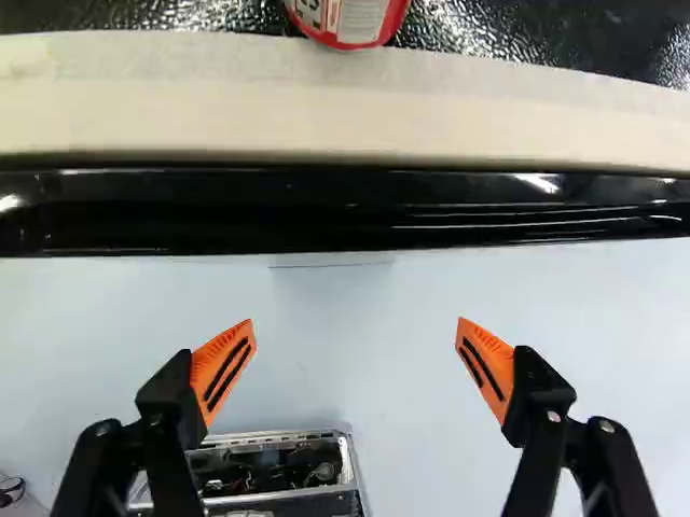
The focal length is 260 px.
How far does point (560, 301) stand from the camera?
1070 mm

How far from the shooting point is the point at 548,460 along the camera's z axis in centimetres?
8.9

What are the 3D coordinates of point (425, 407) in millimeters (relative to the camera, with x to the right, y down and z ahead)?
(265, 522, 968)

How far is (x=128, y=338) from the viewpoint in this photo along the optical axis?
32.01 inches

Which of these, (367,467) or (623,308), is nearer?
(367,467)

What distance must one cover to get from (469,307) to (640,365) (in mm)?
924

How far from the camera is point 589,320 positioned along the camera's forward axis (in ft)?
3.587

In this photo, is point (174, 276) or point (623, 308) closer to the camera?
point (174, 276)

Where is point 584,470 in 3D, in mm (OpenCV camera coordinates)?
(94, 83, 102)

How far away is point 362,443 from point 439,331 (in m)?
0.493

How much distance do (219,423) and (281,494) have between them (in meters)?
0.395

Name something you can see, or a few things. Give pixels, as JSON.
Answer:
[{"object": "red can", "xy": [347, 22]}]

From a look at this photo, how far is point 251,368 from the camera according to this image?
86.6 centimetres

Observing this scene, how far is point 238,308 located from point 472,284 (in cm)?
86.5

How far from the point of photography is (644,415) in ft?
3.751

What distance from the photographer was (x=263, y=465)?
0.746m

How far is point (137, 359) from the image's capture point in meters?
0.817
